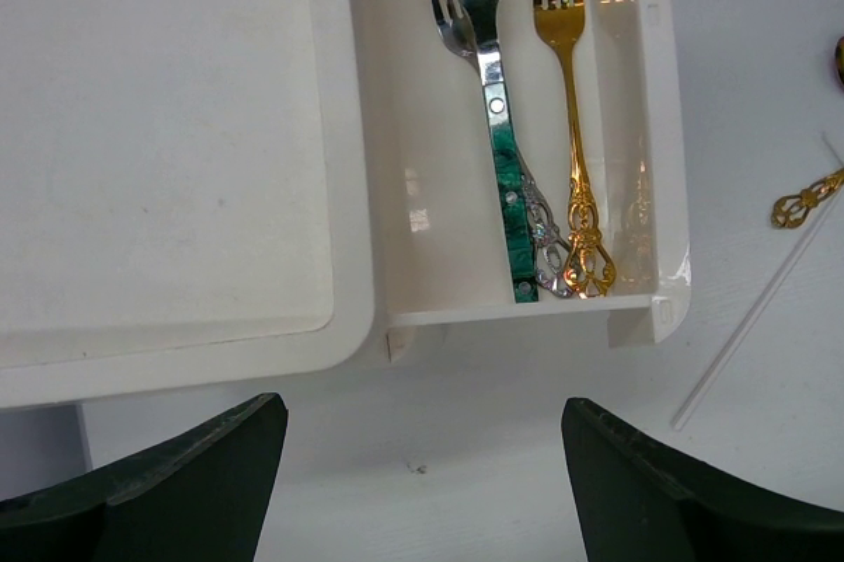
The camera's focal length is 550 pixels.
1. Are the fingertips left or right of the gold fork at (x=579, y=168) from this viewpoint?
Left
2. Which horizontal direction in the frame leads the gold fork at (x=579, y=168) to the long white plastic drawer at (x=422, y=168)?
Left
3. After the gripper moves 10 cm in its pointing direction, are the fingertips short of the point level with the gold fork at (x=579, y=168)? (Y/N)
Y
